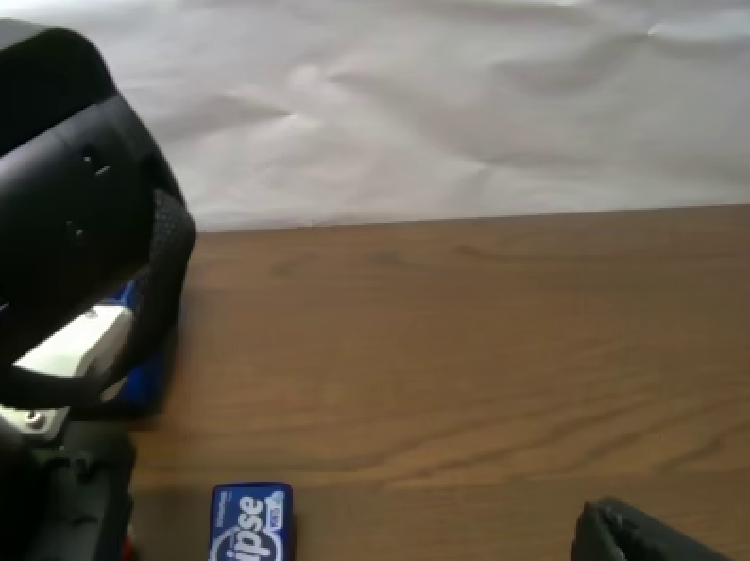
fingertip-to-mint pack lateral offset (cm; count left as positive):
2
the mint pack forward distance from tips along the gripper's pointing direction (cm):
11
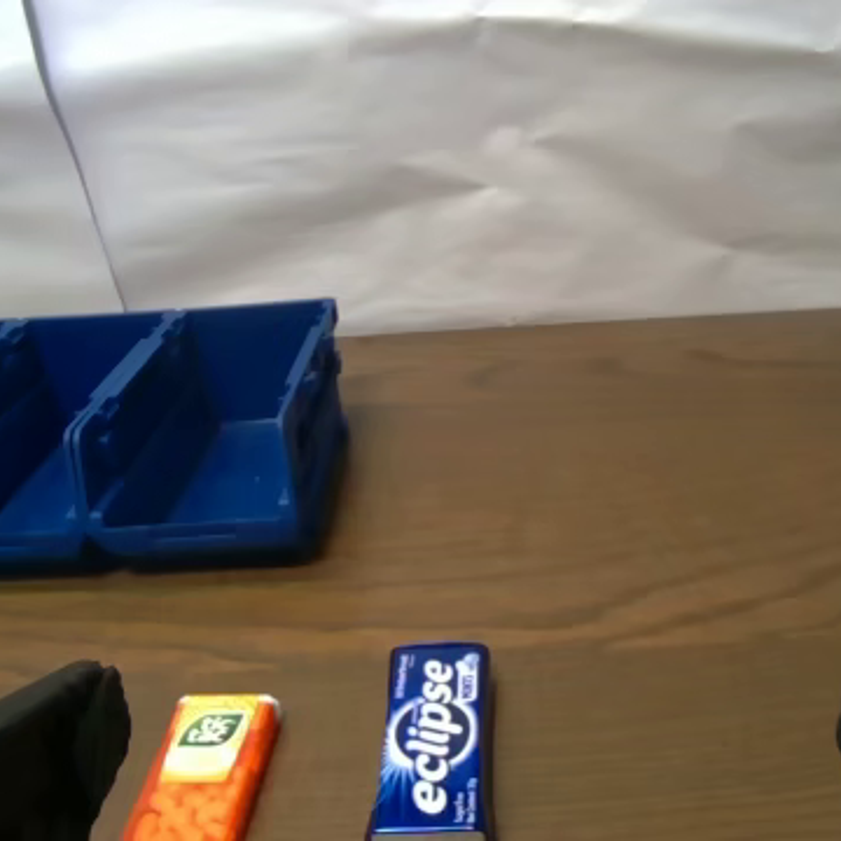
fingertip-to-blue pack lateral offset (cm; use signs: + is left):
2
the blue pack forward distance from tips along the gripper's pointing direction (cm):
11
